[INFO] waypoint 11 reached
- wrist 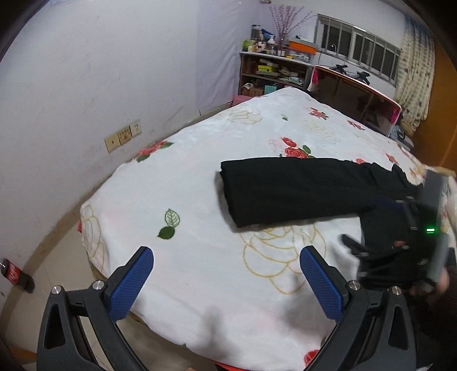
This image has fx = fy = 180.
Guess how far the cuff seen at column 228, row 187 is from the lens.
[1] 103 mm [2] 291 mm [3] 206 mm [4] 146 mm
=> 2
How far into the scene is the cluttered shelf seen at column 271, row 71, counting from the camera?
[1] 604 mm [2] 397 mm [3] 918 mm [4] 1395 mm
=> 4
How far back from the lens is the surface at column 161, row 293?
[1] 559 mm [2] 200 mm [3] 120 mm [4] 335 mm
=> 2
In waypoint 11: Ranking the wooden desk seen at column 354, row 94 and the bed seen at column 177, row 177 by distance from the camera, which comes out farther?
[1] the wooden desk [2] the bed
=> 1
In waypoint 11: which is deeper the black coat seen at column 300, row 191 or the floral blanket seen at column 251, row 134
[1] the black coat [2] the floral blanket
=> 2
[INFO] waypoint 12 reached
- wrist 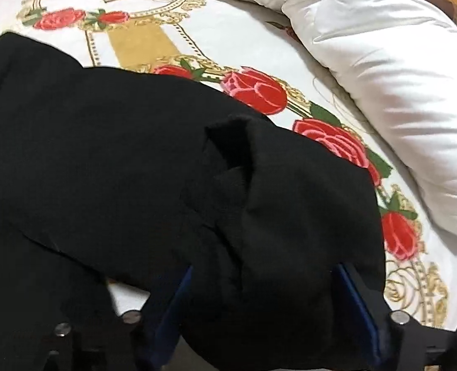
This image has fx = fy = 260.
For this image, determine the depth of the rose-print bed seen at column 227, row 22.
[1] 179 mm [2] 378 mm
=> 2
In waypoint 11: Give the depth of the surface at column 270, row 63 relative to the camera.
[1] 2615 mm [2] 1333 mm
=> 2
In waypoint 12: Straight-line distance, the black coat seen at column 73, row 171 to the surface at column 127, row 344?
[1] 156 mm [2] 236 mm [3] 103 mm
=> 3
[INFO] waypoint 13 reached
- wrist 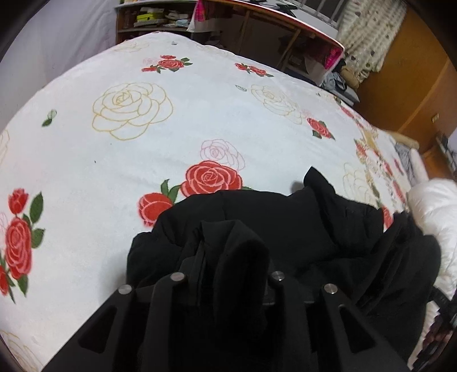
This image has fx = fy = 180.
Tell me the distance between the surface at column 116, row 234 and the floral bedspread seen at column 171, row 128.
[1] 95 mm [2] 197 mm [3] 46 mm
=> 2
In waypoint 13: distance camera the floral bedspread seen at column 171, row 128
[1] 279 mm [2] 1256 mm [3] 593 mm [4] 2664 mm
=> 1
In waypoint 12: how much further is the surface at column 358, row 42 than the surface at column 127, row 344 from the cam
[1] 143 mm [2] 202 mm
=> 2
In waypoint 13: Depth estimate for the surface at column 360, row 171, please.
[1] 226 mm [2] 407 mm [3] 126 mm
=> 2
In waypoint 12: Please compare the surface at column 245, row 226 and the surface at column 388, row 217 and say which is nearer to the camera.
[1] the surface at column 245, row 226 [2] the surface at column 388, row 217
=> 1
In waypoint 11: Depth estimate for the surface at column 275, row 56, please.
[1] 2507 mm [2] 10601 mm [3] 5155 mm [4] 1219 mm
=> 4
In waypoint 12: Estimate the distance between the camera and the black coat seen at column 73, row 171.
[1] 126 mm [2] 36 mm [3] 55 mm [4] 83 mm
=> 1
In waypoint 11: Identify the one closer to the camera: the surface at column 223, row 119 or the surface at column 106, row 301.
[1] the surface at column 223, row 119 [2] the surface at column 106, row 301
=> 2
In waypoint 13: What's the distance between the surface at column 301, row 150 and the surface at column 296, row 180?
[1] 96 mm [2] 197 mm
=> 1
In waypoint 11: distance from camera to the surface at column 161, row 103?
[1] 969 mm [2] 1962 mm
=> 1
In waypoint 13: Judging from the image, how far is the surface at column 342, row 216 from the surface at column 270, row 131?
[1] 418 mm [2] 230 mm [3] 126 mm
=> 2
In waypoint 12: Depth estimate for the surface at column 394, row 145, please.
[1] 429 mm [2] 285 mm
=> 2
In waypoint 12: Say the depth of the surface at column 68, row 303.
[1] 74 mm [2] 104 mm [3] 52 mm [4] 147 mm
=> 2
